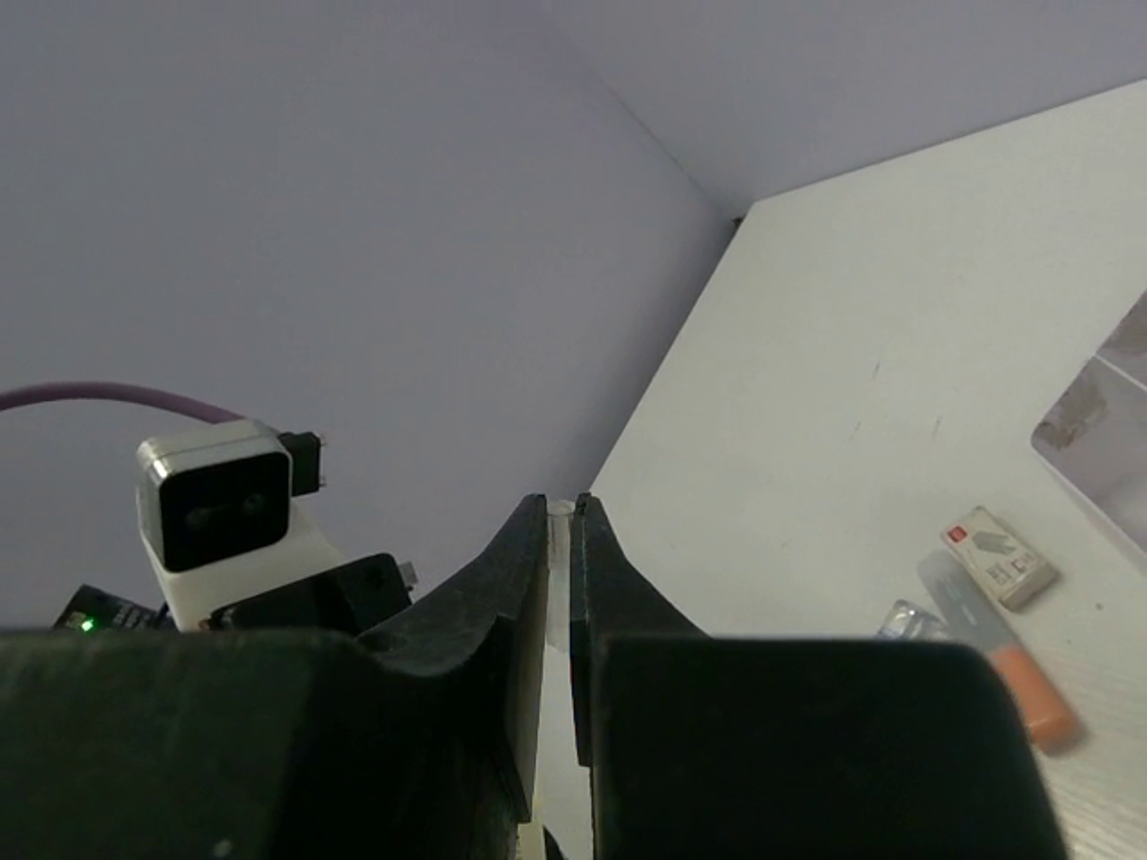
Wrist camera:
How long is the eraser at <999, 552> from one end to the other? Round it. Reply in plain English.

5 centimetres end to end.

Before the grasp: does the eraser at <999, 552> fit within a 1.7 centimetres grip aperture? True or false?

False

Checking: how far is the eraser at <999, 552> from my camera right now? Round it. Reply in plain English.

The depth is 38 centimetres.

